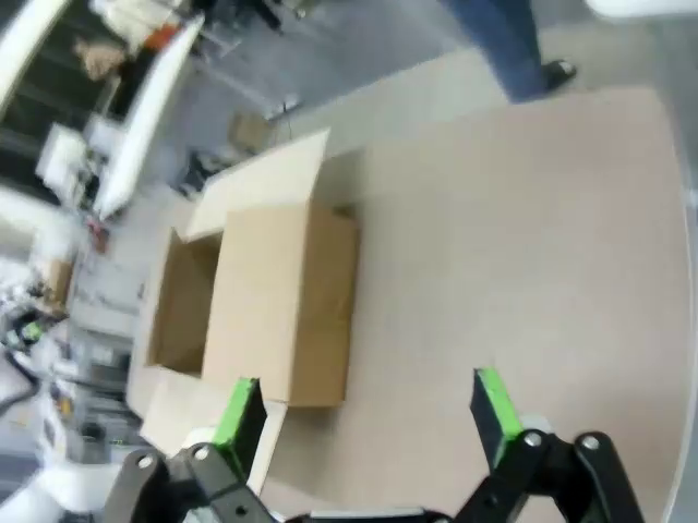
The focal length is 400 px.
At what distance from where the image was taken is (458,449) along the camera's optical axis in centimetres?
38.6

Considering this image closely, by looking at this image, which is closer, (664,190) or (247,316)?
(664,190)

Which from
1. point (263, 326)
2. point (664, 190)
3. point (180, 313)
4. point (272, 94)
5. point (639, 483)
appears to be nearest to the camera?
point (639, 483)

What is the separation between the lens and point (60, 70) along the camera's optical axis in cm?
395.3

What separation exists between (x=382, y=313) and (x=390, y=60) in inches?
72.82

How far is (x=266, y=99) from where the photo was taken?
265.5 centimetres

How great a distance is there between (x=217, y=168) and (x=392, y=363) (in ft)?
8.005

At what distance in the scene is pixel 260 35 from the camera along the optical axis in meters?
3.186

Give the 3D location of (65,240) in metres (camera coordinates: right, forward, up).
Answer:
(-4.062, 4.616, 0.437)

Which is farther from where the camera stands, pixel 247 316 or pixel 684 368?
pixel 247 316

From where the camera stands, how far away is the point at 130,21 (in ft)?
9.255

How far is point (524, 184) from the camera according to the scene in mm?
415

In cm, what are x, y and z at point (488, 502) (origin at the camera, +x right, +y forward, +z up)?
(3.1, 7.4, -5.2)

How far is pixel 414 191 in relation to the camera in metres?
0.513

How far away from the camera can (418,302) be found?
1.534 feet

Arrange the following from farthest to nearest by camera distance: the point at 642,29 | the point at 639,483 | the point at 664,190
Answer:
the point at 642,29 > the point at 664,190 > the point at 639,483

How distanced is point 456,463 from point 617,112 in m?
0.433

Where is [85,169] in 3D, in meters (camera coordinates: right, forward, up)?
(-3.394, 4.160, 1.302)

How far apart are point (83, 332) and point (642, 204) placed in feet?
8.548

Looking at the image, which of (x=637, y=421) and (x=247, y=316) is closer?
(x=637, y=421)

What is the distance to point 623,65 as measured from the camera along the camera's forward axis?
41.72 inches

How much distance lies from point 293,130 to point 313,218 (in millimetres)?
2048

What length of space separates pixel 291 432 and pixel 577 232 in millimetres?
461
